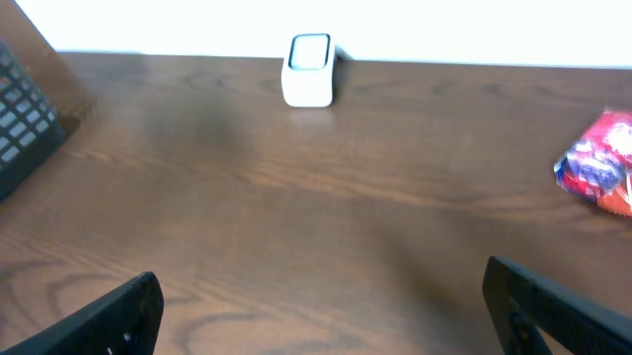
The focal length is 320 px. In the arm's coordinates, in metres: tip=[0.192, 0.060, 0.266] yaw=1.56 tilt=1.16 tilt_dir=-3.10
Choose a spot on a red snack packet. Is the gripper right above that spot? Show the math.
Red snack packet: pixel (593, 168)
Where the gripper would land: below the picture
Error right in the picture ≈ 0.300 m
Error up in the picture ≈ 0.218 m
Picture right, in the arm's axes = (cos(yaw), sin(yaw)) = (cos(1.56), sin(1.56)) = (0.011, 1.000)
Picture up, in the arm's axes = (-sin(yaw), cos(yaw)) = (-1.000, 0.011)
Move = error right * picture right + error up * picture up = 0.300 * (0.011, 1.000) + 0.218 * (-1.000, 0.011) = (-0.215, 0.302) m
Target = tip + move = (0.192, 0.060) + (-0.215, 0.302) = (-0.023, 0.362) m
Length of the move = sqrt((-0.215)^2 + 0.302^2) = 0.371 m
Lined up (within 0.02 m)? 0.371 >= 0.02, so no
